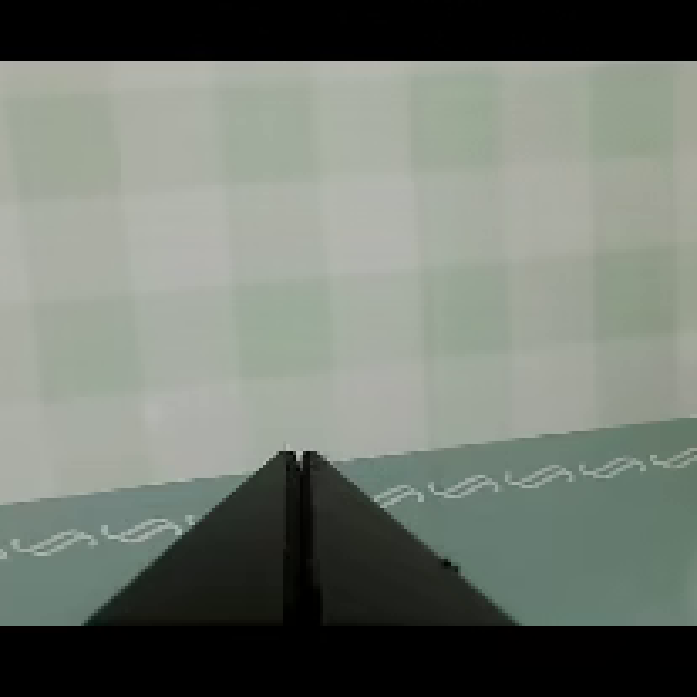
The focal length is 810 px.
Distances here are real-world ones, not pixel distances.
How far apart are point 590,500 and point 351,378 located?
0.401ft

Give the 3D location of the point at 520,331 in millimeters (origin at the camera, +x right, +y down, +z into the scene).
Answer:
(73, -7, 350)

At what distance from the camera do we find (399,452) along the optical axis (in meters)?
0.345

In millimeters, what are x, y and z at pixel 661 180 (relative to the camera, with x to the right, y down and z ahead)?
(134, -72, 355)

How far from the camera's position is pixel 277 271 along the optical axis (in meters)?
0.327

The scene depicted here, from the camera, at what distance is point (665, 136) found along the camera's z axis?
1.159 feet

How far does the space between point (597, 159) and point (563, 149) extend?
0.016m

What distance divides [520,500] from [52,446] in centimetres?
19.9

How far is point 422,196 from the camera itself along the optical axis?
0.336 m

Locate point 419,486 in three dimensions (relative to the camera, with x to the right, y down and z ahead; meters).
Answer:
(0.030, 0.059, 0.348)

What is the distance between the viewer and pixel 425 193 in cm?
33.6

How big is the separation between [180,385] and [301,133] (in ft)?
0.369

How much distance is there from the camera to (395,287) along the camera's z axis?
0.338 m

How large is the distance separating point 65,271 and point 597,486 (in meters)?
0.245

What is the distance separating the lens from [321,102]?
1.063 feet

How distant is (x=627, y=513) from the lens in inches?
14.48

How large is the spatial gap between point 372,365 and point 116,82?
0.494 ft

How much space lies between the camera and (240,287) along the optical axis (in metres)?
0.325
